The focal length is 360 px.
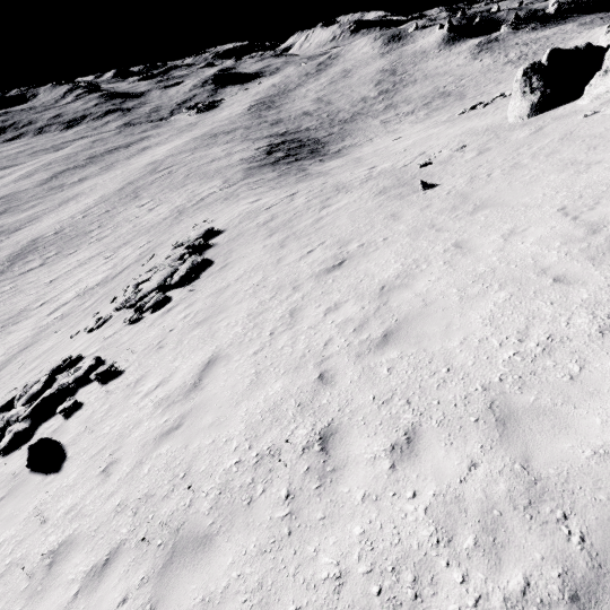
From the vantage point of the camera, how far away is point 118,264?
25.8 m

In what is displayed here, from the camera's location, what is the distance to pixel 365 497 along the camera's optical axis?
399 cm

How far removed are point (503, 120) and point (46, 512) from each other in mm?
25114

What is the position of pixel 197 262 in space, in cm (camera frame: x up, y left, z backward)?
(180, 455, -1535)

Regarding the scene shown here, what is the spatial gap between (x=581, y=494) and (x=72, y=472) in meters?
7.95

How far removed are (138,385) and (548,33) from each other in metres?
99.6

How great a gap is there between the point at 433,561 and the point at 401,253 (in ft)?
23.6

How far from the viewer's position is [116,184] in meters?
50.9

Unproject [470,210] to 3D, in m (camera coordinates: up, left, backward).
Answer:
(2.64, -4.62, -10.01)

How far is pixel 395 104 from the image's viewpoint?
2427 inches

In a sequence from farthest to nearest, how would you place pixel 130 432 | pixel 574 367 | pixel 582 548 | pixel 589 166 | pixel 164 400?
pixel 589 166, pixel 164 400, pixel 130 432, pixel 574 367, pixel 582 548

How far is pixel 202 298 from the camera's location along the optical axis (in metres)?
12.2

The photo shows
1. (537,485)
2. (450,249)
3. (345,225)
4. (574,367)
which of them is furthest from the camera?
(345,225)

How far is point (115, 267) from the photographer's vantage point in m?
25.6

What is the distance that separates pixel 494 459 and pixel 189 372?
6.43 metres

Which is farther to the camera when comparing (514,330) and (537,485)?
(514,330)

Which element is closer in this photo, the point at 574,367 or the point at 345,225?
the point at 574,367

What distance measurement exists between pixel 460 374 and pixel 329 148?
139 ft

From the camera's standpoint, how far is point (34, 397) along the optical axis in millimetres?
11027

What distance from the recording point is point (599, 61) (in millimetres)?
15924

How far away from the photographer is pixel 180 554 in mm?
4322

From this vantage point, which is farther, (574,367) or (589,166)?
(589,166)

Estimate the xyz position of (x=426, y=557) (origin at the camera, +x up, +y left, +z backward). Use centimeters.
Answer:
(-230, -111, -328)
